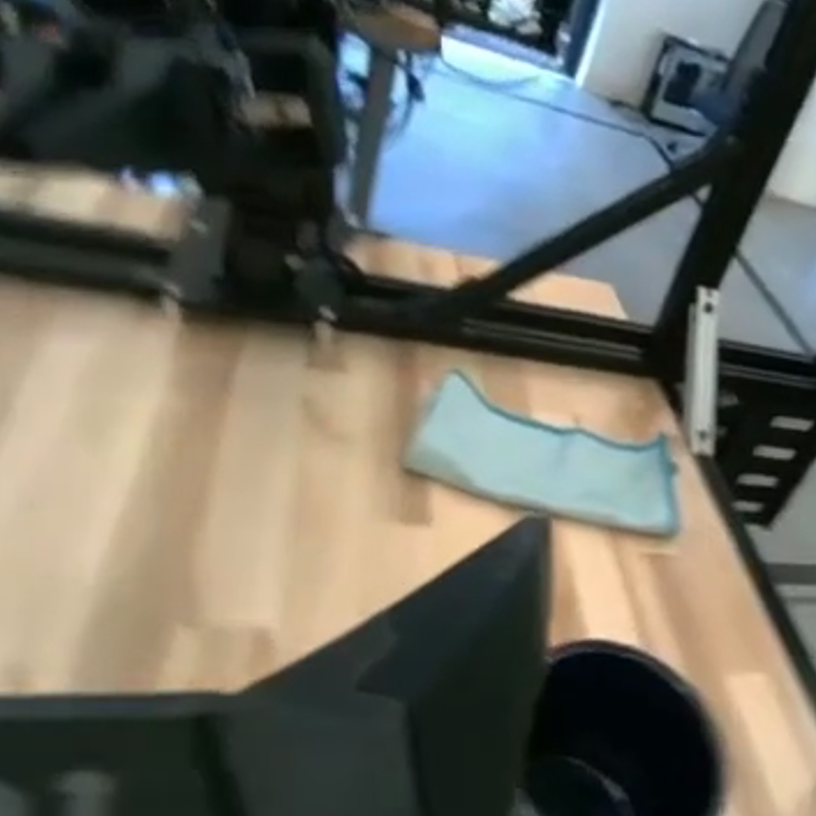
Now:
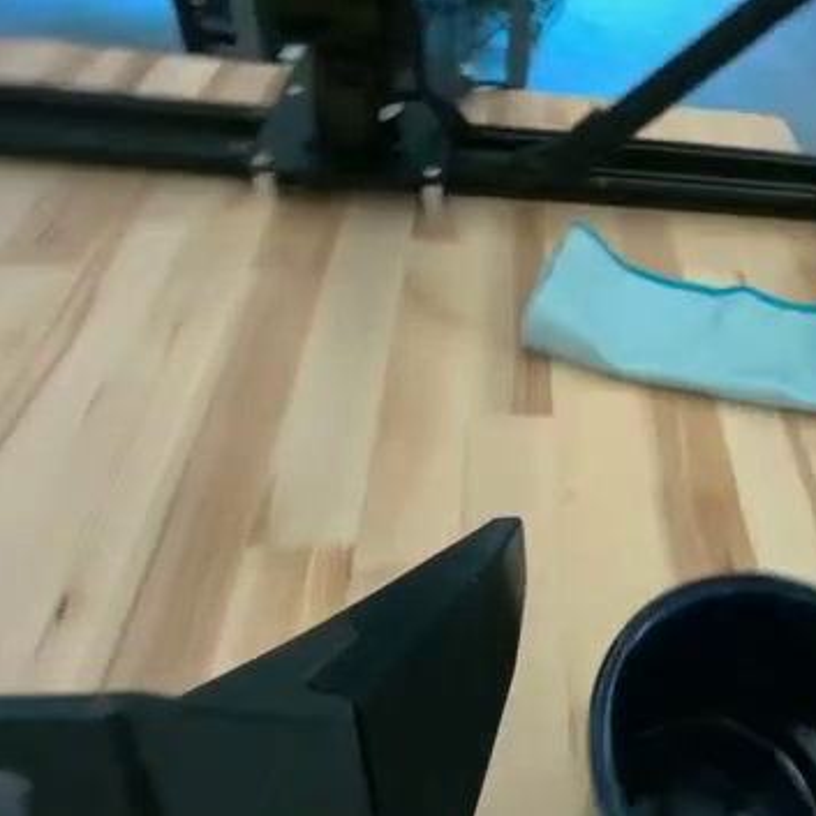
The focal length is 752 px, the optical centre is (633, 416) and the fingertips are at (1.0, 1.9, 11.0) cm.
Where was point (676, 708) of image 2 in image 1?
[543, 746]
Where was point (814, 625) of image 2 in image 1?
[642, 682]
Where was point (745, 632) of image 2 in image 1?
[594, 684]
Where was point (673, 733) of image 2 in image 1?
[542, 765]
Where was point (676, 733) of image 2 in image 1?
[543, 765]
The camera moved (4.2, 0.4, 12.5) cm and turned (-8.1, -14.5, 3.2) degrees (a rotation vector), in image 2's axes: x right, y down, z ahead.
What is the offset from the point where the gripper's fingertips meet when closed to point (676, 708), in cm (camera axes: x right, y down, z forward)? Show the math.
In image 1: (543, 746)
Lens distortion: small
Corrected for the turn = (543, 746) rotated by (8.1, 14.5, -3.2) degrees = (749, 626)
Shift in y = 626 - 708 = -82 px
Pixels from centre = 626 - 416 = 210 px
Depth = (focal length × move down - pixels from centre × move ahead) / shift = (752 × 0.4 - 210 × 12.5) / (-82) = (300.8 - 2625) / (-82) = -2324.2 / (-82) = 28.3 cm
Right of the camera = (x - centre x) × depth / focal length = (676 - 633) × 28.3 / 752 = 1.6 cm
Down from the camera = (y - centre y) × depth / focal length = (708 - 416) × 28.3 / 752 = 11.0 cm
Offset = (right, down, depth) - fingertips = (1.6, 11.0, 28.3) - (1.0, 1.9, 11.0) = (0.6, 9.1, 17.3) cm
Between the fingers? no
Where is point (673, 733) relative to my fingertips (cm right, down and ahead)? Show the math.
In image 1: (542, 765)
Lens distortion: small
Corrected for the turn = (542, 765) rotated by (8.1, 14.5, -3.2) degrees = (749, 643)
Shift in y = 643 - 733 = -90 px
Pixels from centre = 643 - 416 = 227 px
Depth = (focal length × move down - pixels from centre × move ahead) / shift = (752 × 0.4 - 227 × 12.5) / (-90) = (300.8 - 2837.5) / (-90) = -2536.7 / (-90) = 28.2 cm
Right of the camera = (x - centre x) × depth / focal length = (673 - 633) × 28.2 / 752 = 1.5 cm
Down from the camera = (y - centre y) × depth / focal length = (733 - 416) × 28.2 / 752 = 11.9 cm
Offset = (right, down, depth) - fingertips = (1.5, 11.9, 28.2) - (1.0, 1.9, 11.0) = (0.5, 10.0, 17.2) cm
Between the fingers? no
